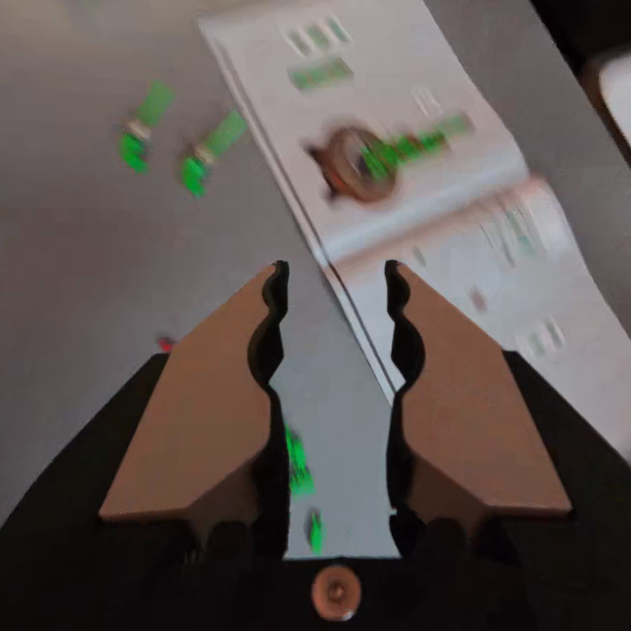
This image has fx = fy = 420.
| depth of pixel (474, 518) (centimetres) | 6.3 |
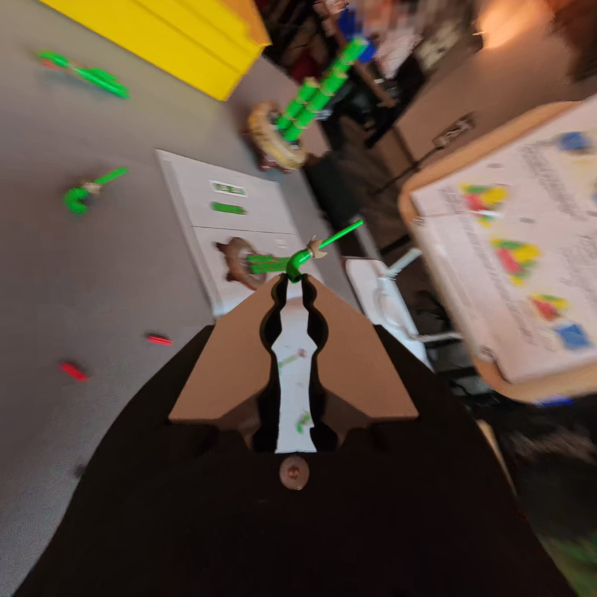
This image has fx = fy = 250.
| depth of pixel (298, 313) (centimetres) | 30.5 |
